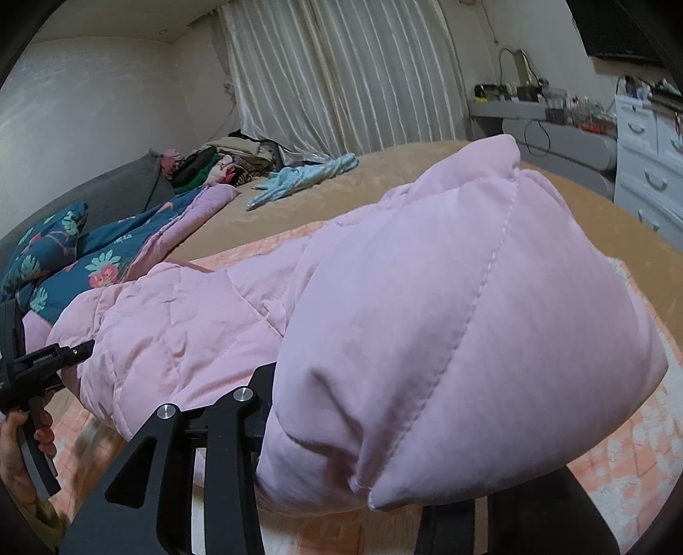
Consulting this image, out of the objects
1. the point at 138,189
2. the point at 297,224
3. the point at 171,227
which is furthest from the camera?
the point at 138,189

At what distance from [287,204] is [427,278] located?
862 mm

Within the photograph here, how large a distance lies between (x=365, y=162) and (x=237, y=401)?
48.01 inches

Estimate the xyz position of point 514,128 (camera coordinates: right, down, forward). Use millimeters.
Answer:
(1276, -1107, 1351)

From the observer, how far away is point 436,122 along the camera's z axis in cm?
208.3

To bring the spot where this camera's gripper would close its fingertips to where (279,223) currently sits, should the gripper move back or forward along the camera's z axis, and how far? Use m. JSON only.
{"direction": "forward", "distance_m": 0.570}

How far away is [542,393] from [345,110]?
8.672 feet

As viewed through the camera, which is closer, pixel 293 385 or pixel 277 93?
pixel 293 385

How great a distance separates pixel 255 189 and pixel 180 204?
1.435ft

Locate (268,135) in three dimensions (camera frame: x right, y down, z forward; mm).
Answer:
(-703, -1435, 2246)

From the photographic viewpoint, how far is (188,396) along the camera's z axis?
0.121 metres

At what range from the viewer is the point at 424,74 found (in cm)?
180.3

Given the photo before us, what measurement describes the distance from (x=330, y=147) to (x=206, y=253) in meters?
2.049

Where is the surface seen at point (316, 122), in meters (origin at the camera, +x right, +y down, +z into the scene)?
(-0.221, -1.508, 2.169)

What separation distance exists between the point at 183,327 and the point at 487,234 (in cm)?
18.6

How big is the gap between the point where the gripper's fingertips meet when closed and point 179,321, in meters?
0.128

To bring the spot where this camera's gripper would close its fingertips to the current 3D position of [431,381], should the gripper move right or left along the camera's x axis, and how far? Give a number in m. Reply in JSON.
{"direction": "right", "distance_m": 0.017}

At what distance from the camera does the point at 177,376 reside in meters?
0.133

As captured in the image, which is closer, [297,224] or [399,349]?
[399,349]

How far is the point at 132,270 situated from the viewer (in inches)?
25.81

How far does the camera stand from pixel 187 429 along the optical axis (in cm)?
6.4

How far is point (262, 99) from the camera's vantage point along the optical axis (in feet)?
6.656

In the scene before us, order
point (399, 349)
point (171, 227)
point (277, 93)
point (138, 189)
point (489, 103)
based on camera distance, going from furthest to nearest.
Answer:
point (277, 93) → point (489, 103) → point (138, 189) → point (171, 227) → point (399, 349)

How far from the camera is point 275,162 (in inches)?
87.93

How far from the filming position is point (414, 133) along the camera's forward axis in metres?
2.178

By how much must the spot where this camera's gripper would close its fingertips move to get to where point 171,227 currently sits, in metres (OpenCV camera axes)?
(-0.676, -0.250, 0.753)
